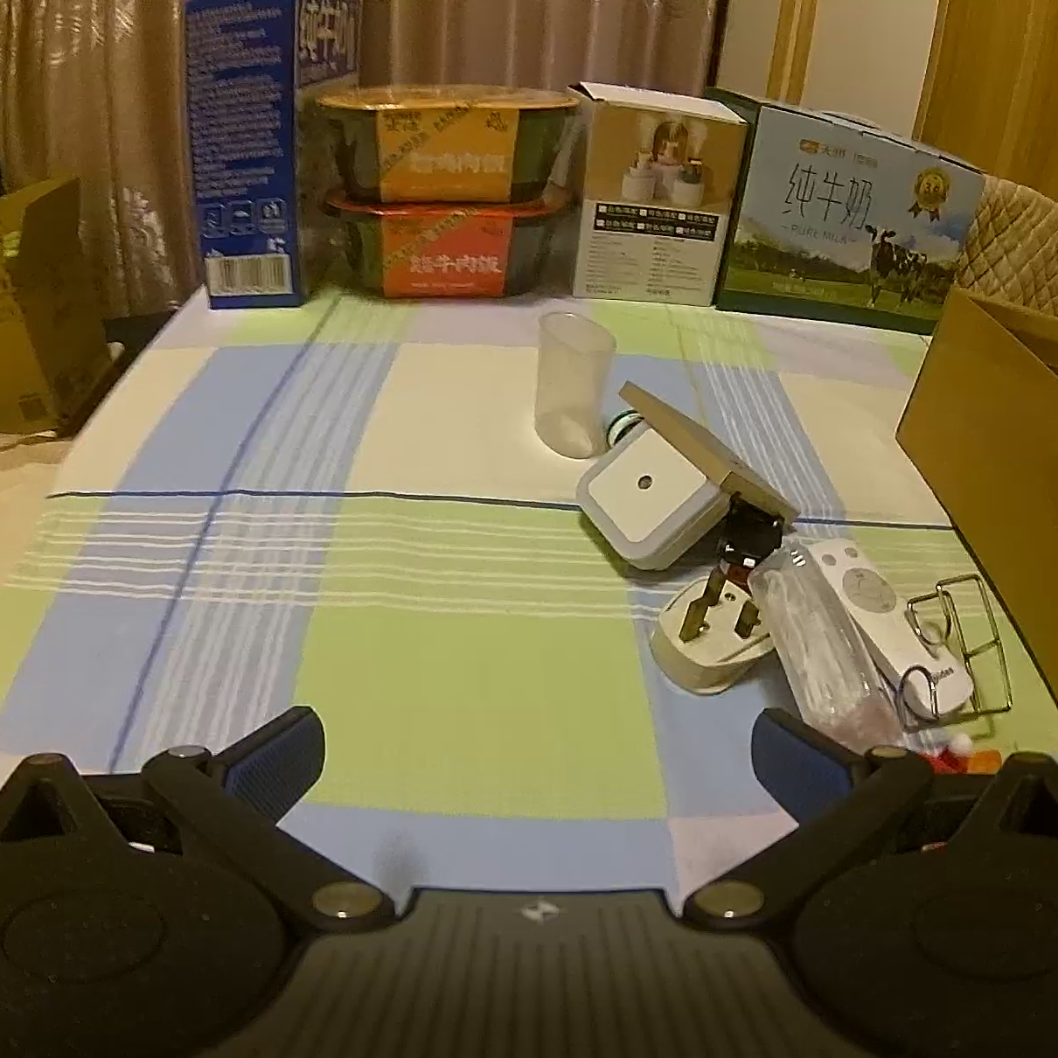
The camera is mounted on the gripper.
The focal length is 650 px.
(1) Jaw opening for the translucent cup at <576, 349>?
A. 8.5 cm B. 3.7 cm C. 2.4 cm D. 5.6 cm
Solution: B
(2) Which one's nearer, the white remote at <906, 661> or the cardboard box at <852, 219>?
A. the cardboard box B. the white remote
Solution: B
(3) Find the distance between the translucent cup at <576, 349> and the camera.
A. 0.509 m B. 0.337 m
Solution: B
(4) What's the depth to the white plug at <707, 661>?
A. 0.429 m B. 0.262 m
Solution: B
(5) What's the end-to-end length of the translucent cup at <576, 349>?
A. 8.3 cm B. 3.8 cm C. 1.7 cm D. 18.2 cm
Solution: A
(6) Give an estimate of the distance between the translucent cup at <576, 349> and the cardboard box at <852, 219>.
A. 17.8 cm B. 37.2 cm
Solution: B
